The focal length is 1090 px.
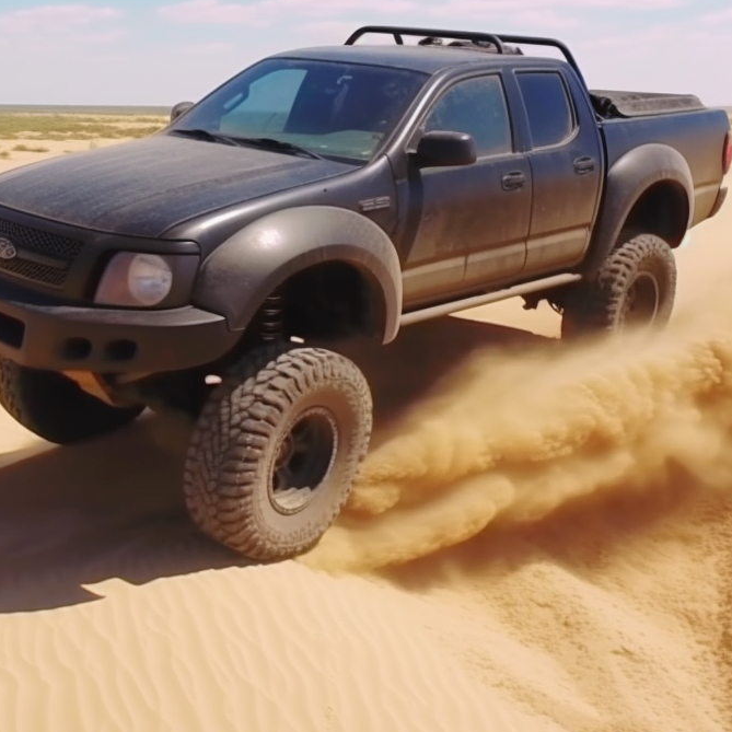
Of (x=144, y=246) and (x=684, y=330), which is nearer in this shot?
(x=144, y=246)

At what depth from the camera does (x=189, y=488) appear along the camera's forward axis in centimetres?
440

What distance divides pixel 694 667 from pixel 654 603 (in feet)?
1.75

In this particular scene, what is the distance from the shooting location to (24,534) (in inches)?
197

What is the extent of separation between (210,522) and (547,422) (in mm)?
2050

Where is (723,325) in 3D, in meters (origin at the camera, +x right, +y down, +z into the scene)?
(2.11, -0.25, 6.59)

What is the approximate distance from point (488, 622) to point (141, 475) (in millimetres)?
1909

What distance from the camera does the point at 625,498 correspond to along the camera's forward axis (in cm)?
609

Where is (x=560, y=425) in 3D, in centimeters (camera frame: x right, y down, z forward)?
(100, 30, 572)

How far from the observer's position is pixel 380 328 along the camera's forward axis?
4.87 metres

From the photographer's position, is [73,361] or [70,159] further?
[70,159]

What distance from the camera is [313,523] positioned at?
479cm

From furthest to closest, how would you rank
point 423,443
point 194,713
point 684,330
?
point 684,330, point 423,443, point 194,713

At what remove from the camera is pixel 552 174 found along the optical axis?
5.93 metres

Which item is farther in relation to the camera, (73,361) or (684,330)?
(684,330)

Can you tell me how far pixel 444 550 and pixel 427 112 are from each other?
2.12 metres

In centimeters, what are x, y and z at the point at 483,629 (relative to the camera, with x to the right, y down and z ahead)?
(51, 116, 494)

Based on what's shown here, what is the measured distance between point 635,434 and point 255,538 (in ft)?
8.08

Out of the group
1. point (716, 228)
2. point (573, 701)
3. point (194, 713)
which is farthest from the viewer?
point (716, 228)

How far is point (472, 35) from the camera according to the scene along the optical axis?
249 inches

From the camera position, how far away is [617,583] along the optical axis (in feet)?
18.3

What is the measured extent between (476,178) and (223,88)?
1.52 m

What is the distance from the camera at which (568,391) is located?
591cm
